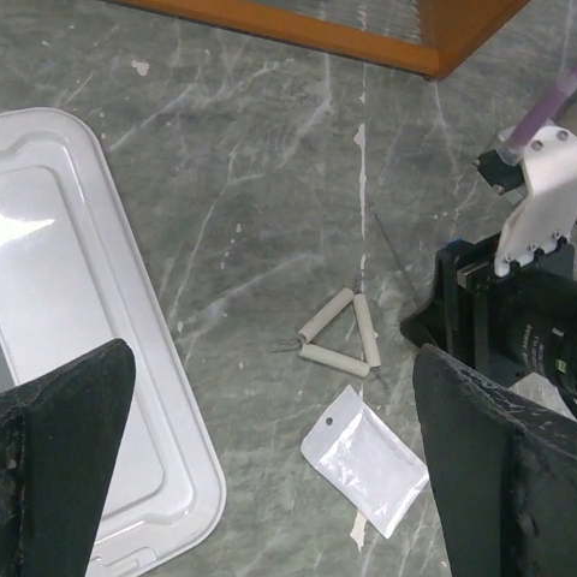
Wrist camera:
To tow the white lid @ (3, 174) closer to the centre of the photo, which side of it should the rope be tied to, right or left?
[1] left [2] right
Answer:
2
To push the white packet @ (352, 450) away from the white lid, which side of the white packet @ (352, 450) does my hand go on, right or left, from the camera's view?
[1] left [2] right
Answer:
1
